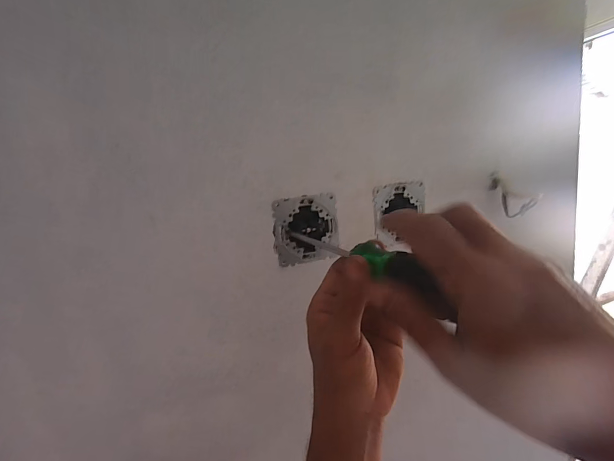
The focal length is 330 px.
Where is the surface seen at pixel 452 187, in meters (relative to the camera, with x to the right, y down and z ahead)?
(0.182, -0.054, 0.409)

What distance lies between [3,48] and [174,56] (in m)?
0.121

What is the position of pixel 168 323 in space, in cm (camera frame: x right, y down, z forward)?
(-13.4, 9.0, 31.7)

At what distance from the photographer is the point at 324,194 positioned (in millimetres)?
349

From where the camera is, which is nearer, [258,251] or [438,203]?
[258,251]

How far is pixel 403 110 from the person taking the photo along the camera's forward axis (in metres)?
0.374

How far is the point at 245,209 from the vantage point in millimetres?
325

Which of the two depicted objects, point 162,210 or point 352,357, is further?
point 162,210

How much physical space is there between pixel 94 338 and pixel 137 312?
4.2 cm

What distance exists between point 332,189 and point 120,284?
0.225 meters

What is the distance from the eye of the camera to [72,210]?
276 millimetres

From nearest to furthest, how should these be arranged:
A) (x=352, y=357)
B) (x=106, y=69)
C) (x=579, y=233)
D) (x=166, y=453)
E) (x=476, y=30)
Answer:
1. (x=352, y=357)
2. (x=106, y=69)
3. (x=166, y=453)
4. (x=476, y=30)
5. (x=579, y=233)

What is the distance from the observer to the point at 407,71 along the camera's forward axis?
36.8cm

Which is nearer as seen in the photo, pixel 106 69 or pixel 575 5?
pixel 106 69

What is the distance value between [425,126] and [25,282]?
1.394 feet

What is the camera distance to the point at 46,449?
11.67 inches

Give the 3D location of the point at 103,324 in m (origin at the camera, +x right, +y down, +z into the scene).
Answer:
(-0.186, 0.086, 0.299)

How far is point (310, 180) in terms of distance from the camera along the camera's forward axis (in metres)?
0.343

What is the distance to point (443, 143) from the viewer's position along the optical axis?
397 millimetres

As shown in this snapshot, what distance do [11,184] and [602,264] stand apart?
121.2 cm

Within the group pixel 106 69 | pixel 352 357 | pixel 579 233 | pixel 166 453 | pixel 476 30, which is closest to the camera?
pixel 352 357

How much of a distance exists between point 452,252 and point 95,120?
294mm

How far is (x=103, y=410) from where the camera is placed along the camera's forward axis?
30.8 cm
